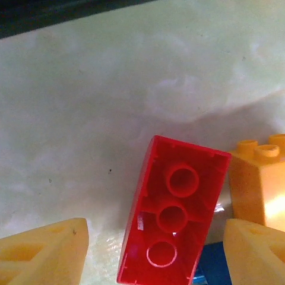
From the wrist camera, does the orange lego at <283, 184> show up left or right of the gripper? right
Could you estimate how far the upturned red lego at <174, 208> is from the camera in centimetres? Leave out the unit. 9.9
